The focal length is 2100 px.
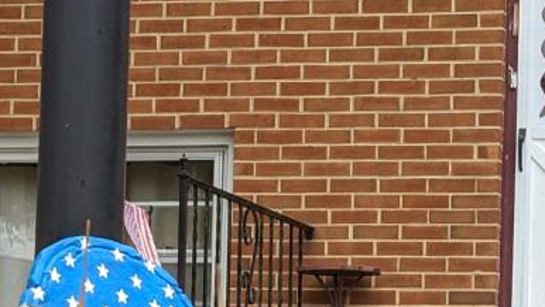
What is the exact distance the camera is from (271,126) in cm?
901

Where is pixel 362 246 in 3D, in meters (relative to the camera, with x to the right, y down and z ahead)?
(0.38, 0.39, 8.85)

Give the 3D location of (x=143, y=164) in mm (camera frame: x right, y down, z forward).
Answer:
(-568, 50, 9267)

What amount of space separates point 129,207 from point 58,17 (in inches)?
107

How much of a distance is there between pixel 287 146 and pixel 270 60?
390mm

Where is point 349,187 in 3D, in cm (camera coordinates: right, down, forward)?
(33, 14, 890)

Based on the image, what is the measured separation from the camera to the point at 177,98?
30.0ft

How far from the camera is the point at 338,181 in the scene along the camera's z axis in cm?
891

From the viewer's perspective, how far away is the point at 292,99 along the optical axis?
29.6 feet

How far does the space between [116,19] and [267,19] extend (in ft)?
13.8

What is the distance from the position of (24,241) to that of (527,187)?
7.40ft

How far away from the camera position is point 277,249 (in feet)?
29.3

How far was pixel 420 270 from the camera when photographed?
28.8 ft

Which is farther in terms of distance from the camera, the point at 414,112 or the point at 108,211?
the point at 414,112

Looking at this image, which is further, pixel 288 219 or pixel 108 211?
pixel 288 219

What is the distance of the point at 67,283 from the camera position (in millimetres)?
4517

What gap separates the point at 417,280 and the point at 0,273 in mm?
1919

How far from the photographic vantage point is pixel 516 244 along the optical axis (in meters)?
8.86

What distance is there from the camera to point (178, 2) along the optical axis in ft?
30.2

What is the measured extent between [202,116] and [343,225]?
79 centimetres

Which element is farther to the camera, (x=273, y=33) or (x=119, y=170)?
(x=273, y=33)
